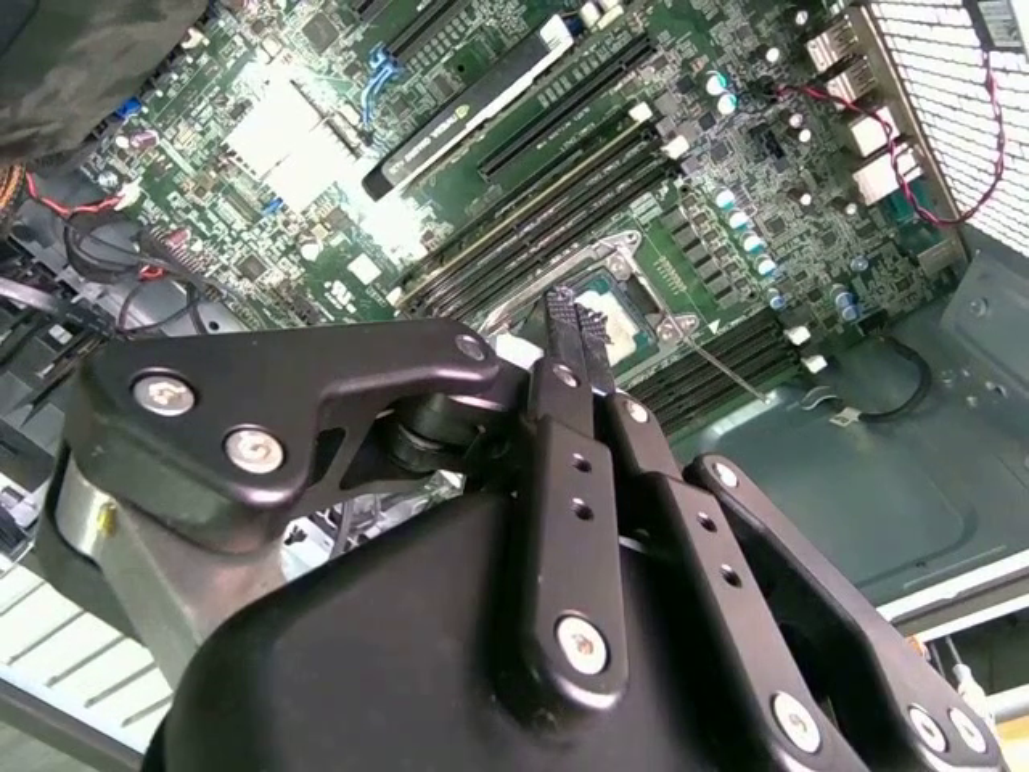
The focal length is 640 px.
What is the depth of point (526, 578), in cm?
6.9
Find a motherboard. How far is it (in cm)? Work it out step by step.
Position in the image: (348, 160)
Endpoints: (135, 216), (915, 216)
Apparent span = 915 - 135 = 780 px
Real span ~ 37.1 cm
Distance = focal length * real span / apparent span = 640 * 37.1 / 780 = 30.4 cm
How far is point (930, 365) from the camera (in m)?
0.289
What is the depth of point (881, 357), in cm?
31.4
